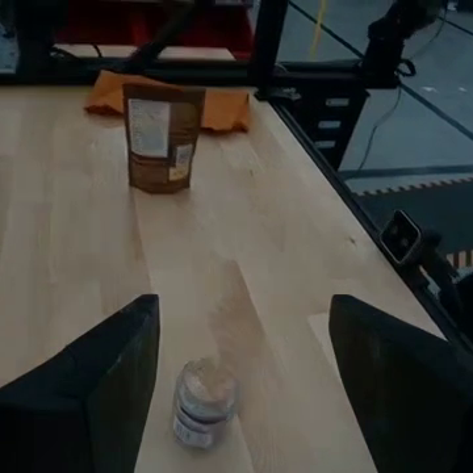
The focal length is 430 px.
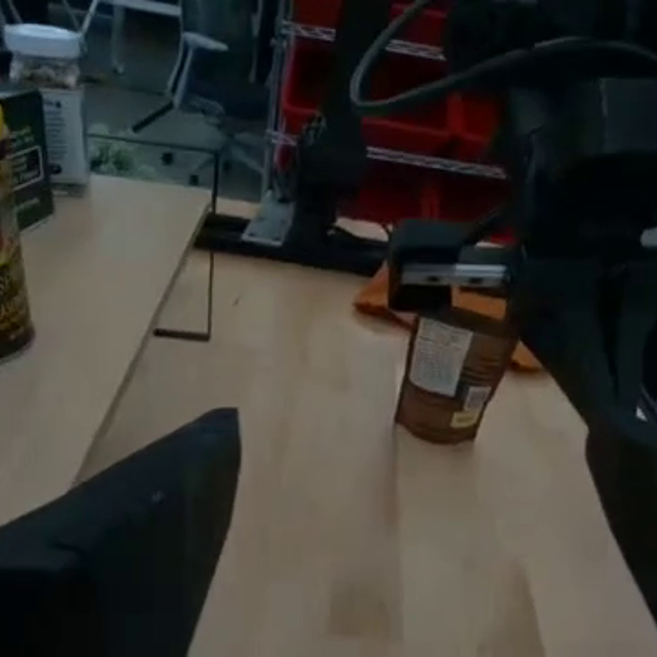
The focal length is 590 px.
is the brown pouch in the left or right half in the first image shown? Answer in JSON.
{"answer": "left"}

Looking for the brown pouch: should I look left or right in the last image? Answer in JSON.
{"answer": "right"}

